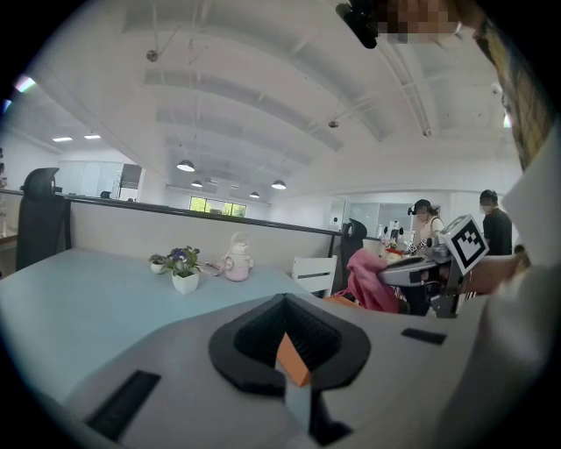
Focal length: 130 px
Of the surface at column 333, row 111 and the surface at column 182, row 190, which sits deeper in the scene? surface at column 182, row 190
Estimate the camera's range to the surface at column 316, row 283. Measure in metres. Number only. 0.82
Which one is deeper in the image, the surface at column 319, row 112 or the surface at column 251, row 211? surface at column 251, row 211
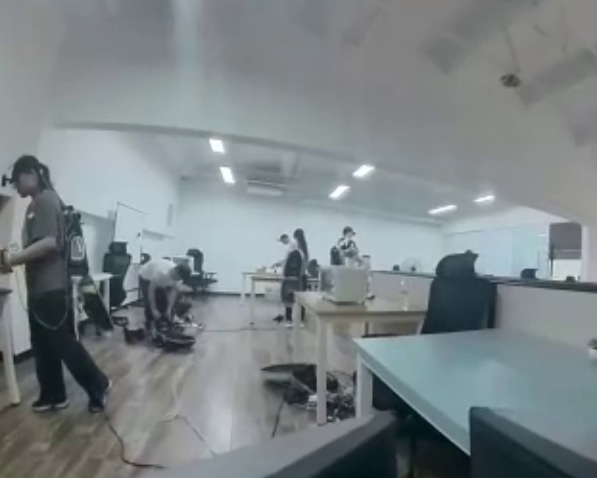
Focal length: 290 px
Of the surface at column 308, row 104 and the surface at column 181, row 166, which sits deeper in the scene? surface at column 181, row 166
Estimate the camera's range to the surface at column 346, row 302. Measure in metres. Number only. 2.06
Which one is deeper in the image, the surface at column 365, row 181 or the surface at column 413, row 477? surface at column 365, row 181
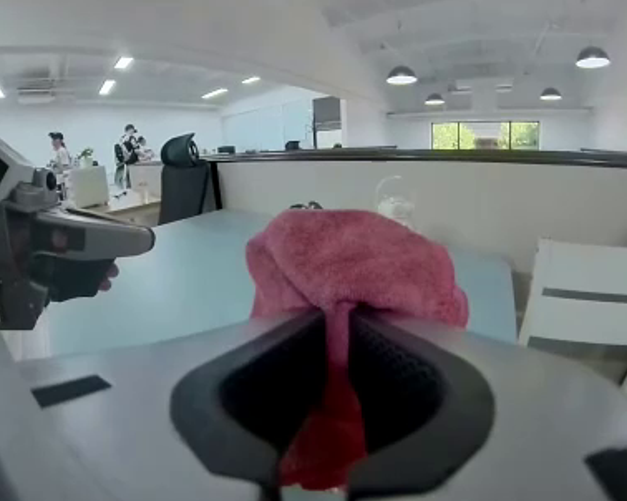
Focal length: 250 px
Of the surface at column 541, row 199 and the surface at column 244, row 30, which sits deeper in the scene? surface at column 244, row 30
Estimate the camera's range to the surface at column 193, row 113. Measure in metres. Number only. 5.08
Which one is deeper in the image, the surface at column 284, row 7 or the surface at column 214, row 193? surface at column 284, row 7
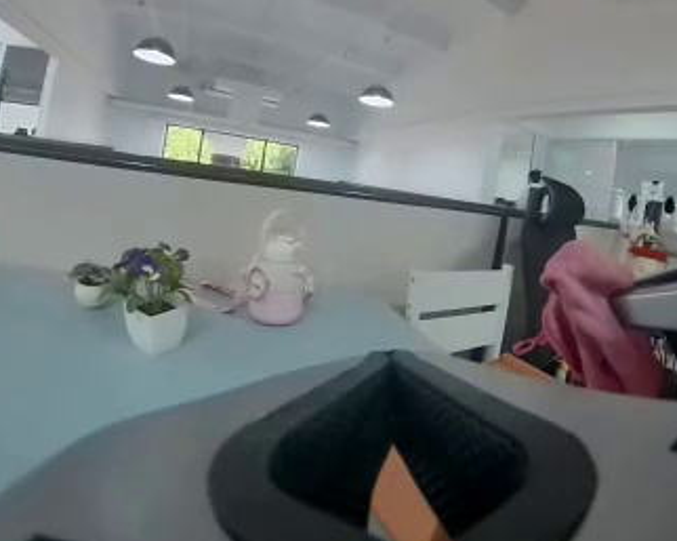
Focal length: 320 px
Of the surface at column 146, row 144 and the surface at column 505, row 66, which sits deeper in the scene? surface at column 146, row 144
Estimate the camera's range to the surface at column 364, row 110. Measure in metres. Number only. 5.52
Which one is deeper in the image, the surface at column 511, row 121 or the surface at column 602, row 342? surface at column 511, row 121
